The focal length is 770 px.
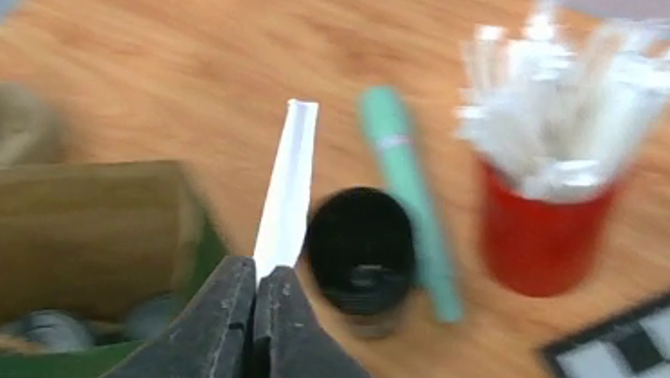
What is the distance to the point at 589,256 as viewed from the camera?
0.613m

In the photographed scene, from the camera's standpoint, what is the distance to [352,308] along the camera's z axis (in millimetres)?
564

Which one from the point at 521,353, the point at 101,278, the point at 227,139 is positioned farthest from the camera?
the point at 227,139

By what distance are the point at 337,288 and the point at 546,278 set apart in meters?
0.165

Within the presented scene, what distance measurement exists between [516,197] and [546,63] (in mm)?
94

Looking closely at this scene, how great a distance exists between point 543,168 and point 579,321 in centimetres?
17.6

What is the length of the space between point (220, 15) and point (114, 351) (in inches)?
20.99

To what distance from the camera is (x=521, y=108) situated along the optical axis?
0.519 metres

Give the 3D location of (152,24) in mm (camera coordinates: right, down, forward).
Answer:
(-210, -189, 872)

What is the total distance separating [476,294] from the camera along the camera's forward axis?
66.2 centimetres

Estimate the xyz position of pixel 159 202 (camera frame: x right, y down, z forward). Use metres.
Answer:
(-0.109, 0.008, 0.471)

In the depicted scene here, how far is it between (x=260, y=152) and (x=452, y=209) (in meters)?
0.197

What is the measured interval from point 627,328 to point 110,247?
0.396 m

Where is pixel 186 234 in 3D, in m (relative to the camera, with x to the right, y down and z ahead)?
(-0.083, 0.025, 0.427)

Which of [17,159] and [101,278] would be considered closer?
[101,278]

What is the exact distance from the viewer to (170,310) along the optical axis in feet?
1.835

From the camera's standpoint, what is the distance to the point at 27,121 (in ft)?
2.440

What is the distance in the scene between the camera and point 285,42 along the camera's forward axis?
2.734 feet

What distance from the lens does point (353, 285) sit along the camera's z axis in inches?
25.12

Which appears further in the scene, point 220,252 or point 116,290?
point 116,290

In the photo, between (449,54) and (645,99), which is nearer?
(645,99)

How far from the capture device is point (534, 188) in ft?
1.707

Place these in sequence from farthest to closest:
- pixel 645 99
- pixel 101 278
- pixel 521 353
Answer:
pixel 521 353, pixel 101 278, pixel 645 99
